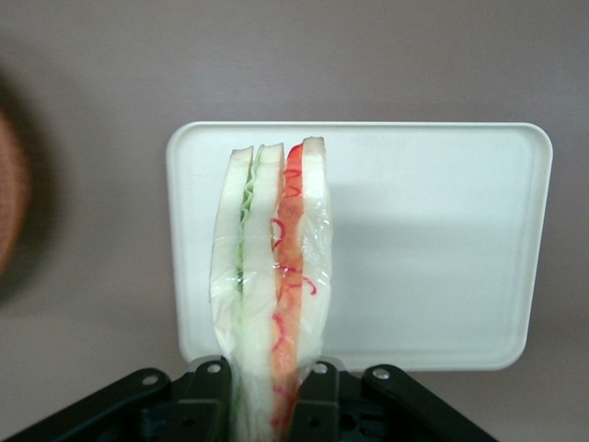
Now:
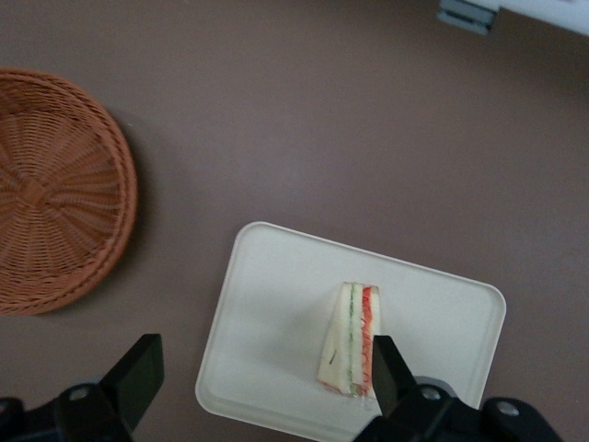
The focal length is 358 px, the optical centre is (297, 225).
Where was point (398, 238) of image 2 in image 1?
[384, 93]
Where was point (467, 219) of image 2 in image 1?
[477, 38]
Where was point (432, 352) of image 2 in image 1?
[461, 232]
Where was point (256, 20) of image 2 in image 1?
out of view
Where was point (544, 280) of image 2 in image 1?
out of view
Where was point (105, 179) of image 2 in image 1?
out of view
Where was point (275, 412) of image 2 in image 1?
hidden
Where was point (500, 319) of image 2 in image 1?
[545, 166]
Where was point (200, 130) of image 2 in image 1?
[70, 14]
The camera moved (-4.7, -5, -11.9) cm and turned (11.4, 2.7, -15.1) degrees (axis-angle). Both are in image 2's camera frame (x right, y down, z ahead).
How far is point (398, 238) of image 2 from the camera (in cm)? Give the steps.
Match in image 1: (384, 93)
Lens distortion: small
Corrected for the turn = (384, 93) rotated by (-11.4, -2.7, 15.1) degrees = (384, 193)
Shift in y = 193 − 238 = -45 px
Pixels from centre = 193 − 225 = -32 px
Depth = (focal length × move down − pixels from centre × move ahead) ÷ shift = (358 × (-5) − (-32) × (-11.9)) ÷ (-45) = (-1790 − 380.8) ÷ (-45) = -2170.8 ÷ (-45) = 48.2 cm
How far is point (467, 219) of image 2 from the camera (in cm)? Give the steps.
Match in image 1: (477, 38)
Lens distortion: small
Corrected for the turn = (477, 38) rotated by (-11.4, -2.7, 15.1) degrees = (475, 169)
Shift in y = 169 − 219 = -50 px
Pixels from centre = 169 − 225 = -56 px
Depth = (focal length × move down − pixels from centre × move ahead) ÷ shift = (358 × (-5) − (-56) × (-11.9)) ÷ (-50) = (-1790 − 666.4) ÷ (-50) = -2456.4 ÷ (-50) = 49.1 cm
